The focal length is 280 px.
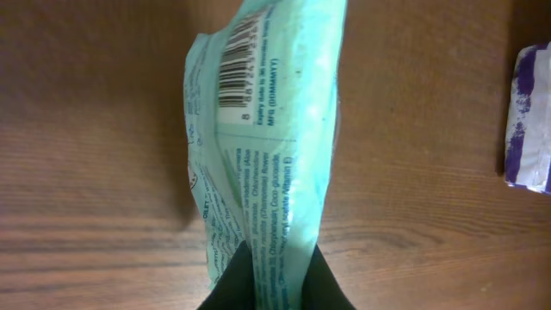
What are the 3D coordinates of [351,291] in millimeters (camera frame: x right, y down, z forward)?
(61, 107, 217)

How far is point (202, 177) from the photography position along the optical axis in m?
0.107

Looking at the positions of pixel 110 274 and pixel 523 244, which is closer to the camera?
pixel 110 274

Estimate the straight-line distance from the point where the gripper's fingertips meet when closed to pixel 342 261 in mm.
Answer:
131

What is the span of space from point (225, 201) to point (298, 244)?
31mm

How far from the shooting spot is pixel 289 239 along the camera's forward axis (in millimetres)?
66

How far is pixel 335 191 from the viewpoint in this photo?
0.635 feet

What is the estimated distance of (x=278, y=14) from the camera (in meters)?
0.062

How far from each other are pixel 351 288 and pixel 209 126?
192mm

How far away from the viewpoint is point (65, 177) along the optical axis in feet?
0.412

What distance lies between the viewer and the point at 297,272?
66 mm

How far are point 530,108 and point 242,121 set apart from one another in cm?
30.2

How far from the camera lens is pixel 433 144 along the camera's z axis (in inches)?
9.05

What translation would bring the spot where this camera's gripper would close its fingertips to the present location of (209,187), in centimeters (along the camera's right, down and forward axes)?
(-2.3, -2.3, 0.8)

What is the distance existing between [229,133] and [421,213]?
0.223m

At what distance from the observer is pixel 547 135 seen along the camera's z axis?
0.788 ft

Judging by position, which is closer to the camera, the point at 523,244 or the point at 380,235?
the point at 380,235

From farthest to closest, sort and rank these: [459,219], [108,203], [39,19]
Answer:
[459,219] > [108,203] > [39,19]

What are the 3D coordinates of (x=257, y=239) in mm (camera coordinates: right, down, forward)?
(-4, 21, 68)

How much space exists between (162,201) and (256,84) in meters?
0.105

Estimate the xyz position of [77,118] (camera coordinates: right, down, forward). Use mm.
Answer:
(-88, -16, 124)

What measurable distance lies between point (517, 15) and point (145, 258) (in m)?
0.356

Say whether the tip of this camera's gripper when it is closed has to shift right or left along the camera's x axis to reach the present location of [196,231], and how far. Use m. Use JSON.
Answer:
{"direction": "left", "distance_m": 0.042}

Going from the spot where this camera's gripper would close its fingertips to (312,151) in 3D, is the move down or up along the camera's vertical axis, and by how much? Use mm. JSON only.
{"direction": "up", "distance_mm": 36}

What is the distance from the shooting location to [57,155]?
12.3 cm

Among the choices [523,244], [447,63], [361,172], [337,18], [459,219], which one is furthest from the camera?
[523,244]

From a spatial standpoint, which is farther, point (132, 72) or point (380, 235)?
point (380, 235)
